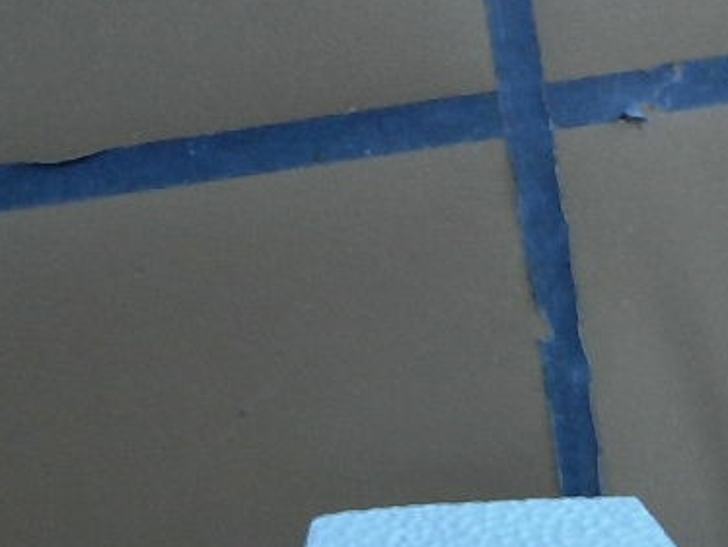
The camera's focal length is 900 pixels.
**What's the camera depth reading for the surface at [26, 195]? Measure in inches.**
Approx. 7.4 in

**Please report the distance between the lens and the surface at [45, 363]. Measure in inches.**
Approx. 7.5 in

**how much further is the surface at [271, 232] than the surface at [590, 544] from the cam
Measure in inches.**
Approx. 1.9 in

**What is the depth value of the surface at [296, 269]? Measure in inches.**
Approx. 7.3 in

